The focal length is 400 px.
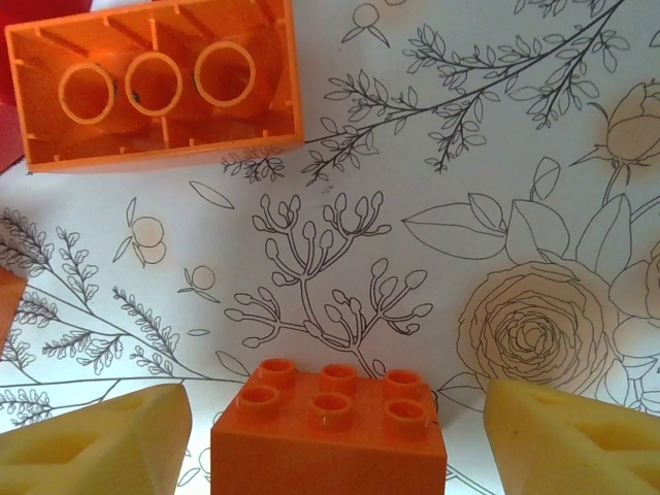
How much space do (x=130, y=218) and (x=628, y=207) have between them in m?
0.129

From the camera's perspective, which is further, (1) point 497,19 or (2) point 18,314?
(2) point 18,314

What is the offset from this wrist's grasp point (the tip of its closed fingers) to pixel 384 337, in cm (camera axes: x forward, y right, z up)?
(1.4, 1.2, 1.2)

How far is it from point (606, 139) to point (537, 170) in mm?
17

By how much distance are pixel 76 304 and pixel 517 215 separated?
0.125 m

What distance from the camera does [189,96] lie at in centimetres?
8.8

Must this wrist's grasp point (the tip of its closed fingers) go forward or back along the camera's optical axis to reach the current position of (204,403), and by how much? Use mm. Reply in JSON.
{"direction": "forward", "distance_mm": 23}

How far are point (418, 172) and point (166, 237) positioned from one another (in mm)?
70

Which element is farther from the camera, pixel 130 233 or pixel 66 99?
pixel 130 233

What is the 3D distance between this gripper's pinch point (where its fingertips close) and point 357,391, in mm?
8

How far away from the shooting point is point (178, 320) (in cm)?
11.4

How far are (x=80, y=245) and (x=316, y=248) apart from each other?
0.069 m

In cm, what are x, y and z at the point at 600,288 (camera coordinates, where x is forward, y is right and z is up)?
(9.9, 6.7, -1.0)

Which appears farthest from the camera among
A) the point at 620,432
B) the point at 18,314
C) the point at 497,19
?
the point at 18,314

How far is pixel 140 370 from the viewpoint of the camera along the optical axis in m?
0.117

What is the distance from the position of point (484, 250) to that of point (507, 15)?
5.6cm

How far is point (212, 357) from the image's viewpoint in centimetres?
11.4

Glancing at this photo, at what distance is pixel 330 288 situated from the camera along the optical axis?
0.108 meters

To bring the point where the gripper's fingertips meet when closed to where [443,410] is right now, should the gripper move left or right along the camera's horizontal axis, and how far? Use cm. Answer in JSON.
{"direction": "right", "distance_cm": 2.9}

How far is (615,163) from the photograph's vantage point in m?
0.096

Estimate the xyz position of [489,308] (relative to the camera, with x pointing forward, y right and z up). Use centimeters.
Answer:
(10.3, 4.0, -1.6)

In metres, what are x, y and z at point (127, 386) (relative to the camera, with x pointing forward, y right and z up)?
(0.118, -0.061, -0.041)

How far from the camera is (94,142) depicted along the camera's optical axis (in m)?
0.098

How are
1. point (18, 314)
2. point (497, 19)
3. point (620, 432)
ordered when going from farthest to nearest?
1. point (18, 314)
2. point (497, 19)
3. point (620, 432)

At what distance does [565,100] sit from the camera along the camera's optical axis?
95mm

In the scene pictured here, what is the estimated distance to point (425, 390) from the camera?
3.92 inches
